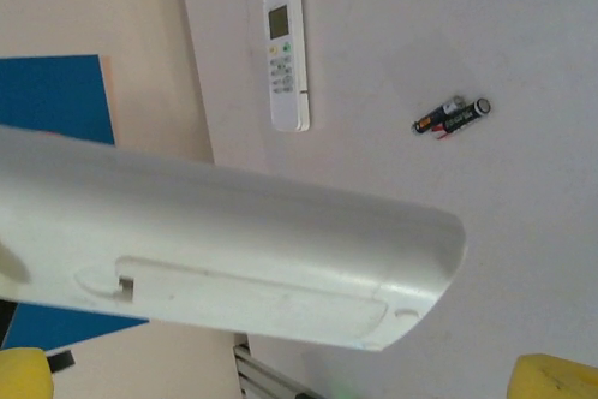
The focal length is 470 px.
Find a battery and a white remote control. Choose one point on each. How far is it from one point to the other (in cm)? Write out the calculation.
Battery: at (437, 115), depth: about 30.9 cm
White remote control: at (282, 6), depth: about 44.5 cm
Difference in the image plane: about 16.3 cm
Depth difference = 44.5 - 30.9 = 13.6 cm
Total distance = sqrt(difference in the image plane^2 + depth difference^2) = sqrt(16.3^2 + 13.6^2) = 21.2 cm
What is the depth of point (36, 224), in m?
0.09
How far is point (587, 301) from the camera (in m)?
0.25
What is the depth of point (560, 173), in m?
0.25
